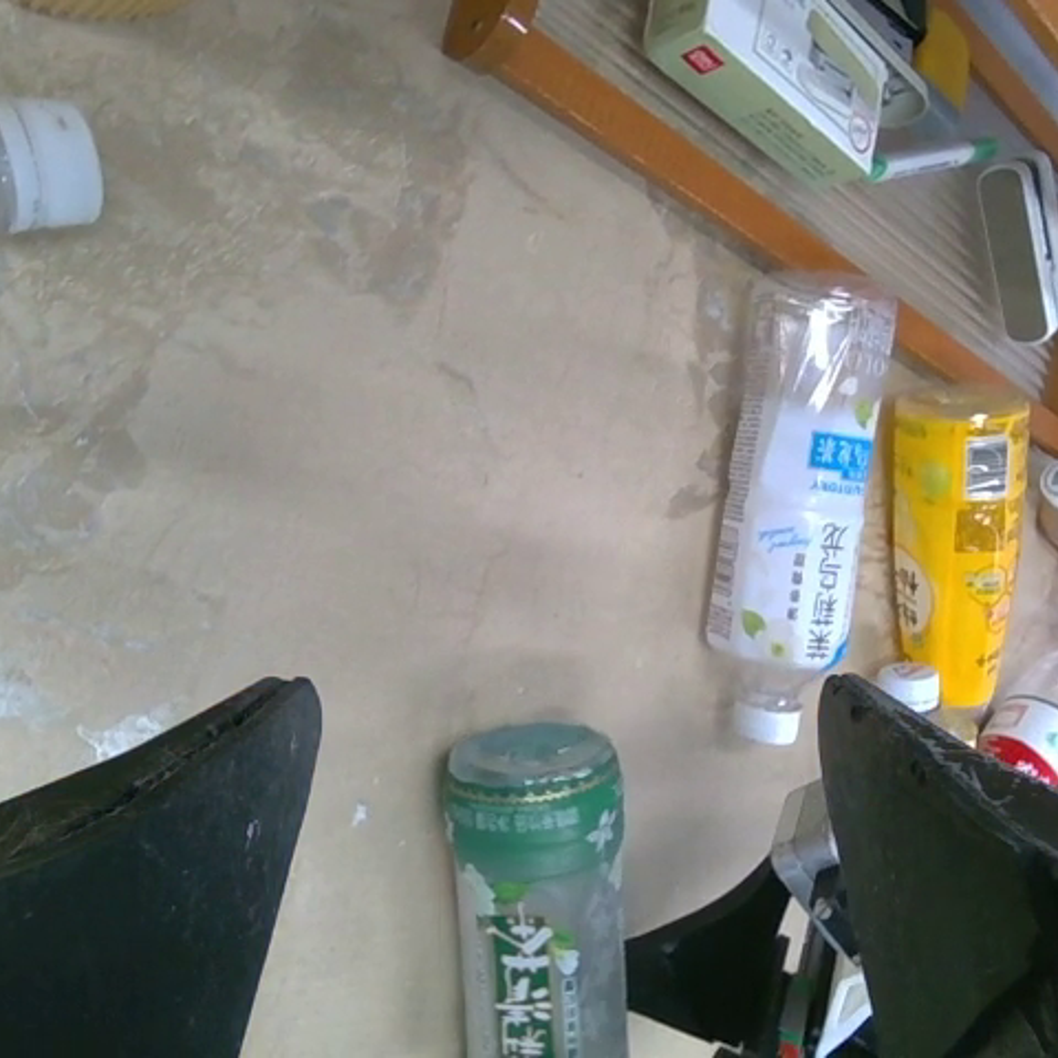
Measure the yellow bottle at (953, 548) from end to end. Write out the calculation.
True size ≈ 17.5 cm
Edges: (945, 706), (963, 387)
Apparent size = √((963 - 945)² + (706 - 387)²) = 320 px
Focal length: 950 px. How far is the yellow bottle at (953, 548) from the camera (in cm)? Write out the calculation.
Depth = focal length × true size / apparent size = 950 × 17.5 / 320 = 52.0 cm
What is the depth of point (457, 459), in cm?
35.5
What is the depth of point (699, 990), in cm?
37.9
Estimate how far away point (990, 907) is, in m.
0.083
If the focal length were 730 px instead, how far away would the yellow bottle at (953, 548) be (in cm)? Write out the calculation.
Depth = focal length × true size / apparent size = 730 × 17.5 / 320 = 39.9 cm
